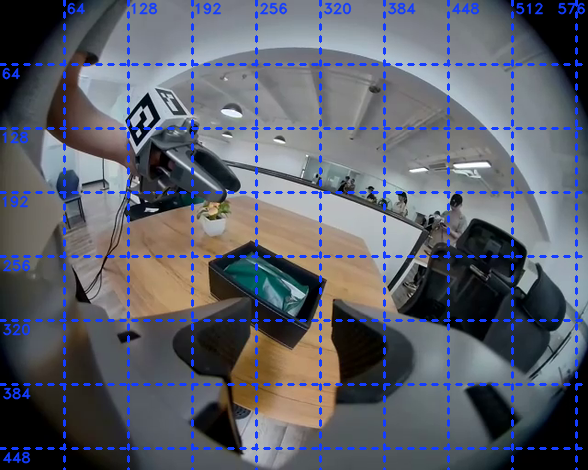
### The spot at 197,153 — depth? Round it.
0.17 m

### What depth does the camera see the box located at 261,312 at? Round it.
0.21 m

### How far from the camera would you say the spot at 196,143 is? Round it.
0.18 m

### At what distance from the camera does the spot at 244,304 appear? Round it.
0.10 m

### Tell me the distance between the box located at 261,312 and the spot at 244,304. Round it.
0.13 m

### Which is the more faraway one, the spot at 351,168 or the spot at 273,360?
The spot at 351,168

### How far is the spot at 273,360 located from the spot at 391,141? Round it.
6.17 m

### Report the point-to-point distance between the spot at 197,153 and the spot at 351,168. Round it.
6.15 m

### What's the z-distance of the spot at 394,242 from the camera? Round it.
0.95 m

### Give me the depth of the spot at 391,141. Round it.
3.88 m

